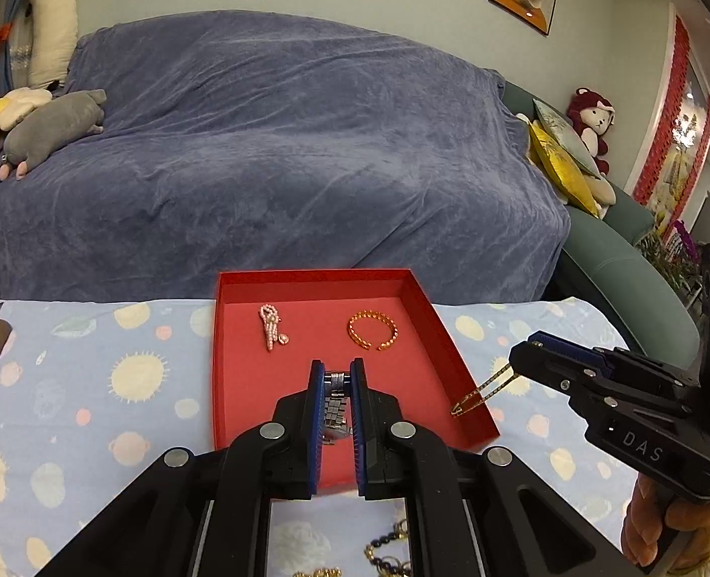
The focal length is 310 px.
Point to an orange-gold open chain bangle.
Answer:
[372, 330]

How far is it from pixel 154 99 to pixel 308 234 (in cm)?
81.9

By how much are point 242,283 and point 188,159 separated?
0.54 metres

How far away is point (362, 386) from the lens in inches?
3.94

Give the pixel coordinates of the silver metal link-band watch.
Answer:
[337,408]

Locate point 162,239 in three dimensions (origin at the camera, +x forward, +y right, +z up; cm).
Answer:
(66.0, -47.4, 12.5)

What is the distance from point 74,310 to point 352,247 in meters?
0.65

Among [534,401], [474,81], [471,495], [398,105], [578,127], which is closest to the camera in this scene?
[471,495]

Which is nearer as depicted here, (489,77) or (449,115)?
(449,115)

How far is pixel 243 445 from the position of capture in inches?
2.75

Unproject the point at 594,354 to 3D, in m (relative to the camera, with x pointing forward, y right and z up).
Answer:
(0.139, 0.140, -0.037)

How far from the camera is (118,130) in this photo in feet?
2.42

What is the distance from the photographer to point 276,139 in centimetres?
82.9

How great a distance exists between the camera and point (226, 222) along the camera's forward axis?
27.09 inches

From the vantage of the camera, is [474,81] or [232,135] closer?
[232,135]

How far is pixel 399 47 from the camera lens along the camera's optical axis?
1.04m

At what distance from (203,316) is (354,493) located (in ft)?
0.83

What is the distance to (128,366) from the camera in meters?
0.26

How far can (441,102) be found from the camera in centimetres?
111.7

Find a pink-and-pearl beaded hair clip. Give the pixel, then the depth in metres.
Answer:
(271, 328), 0.325 metres
